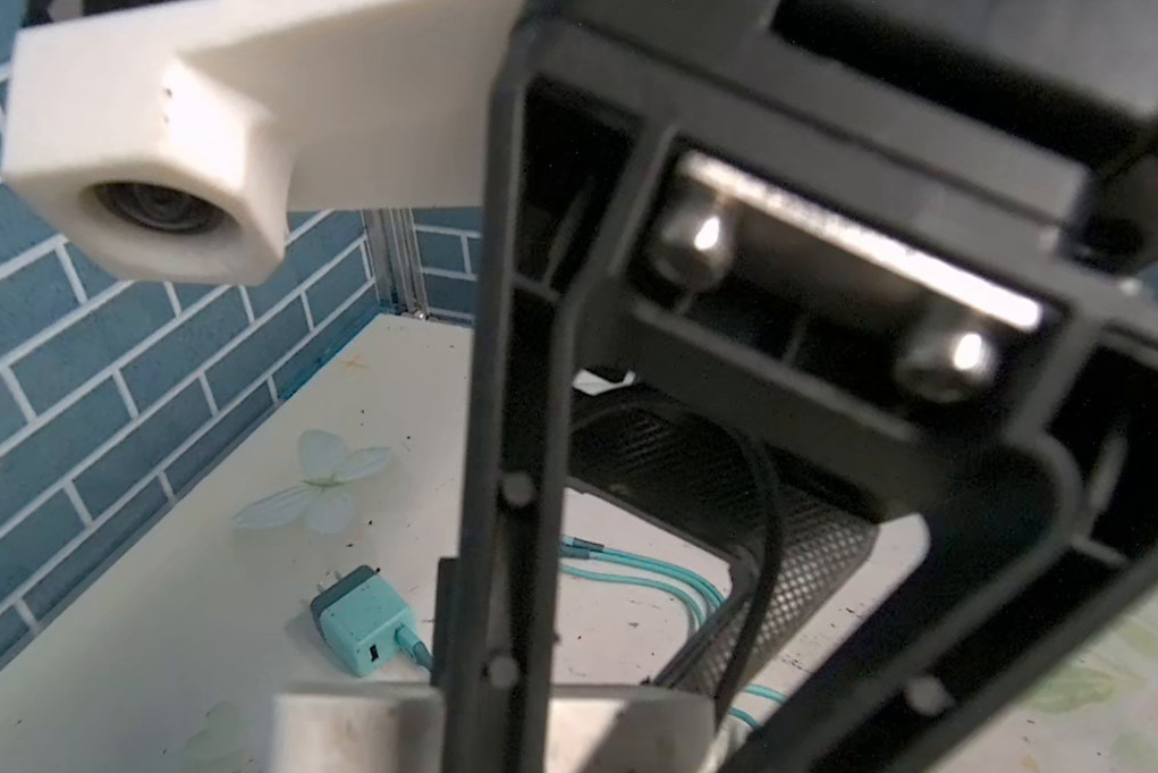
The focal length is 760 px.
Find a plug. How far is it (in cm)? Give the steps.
Pixel: (362, 613)
Edges: (338, 657), (410, 606)
Apparent span = √((410 − 338)² + (657 − 606)²) = 88 px
True span ≈ 4.5 cm
Distance = focal length × true span / apparent span = 760 × 4.5 / 88 = 38.9 cm
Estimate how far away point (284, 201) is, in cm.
10.4
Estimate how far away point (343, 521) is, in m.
0.508
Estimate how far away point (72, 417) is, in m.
0.489
